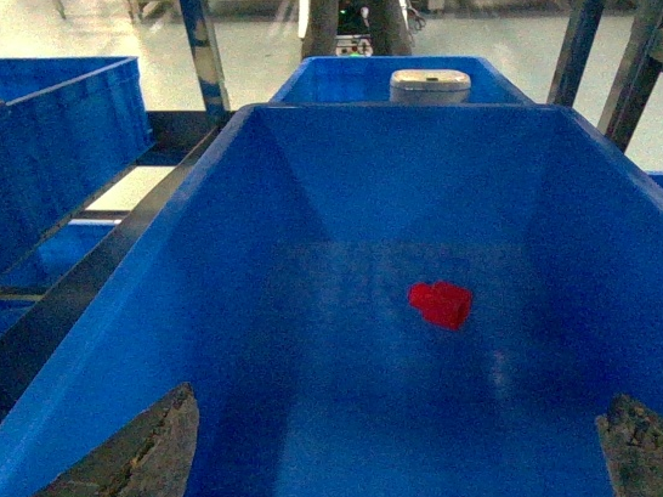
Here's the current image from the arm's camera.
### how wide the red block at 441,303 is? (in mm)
roughly 47 mm

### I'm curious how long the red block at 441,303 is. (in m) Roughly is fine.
roughly 0.07 m

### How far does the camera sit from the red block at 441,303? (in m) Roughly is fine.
roughly 0.48 m

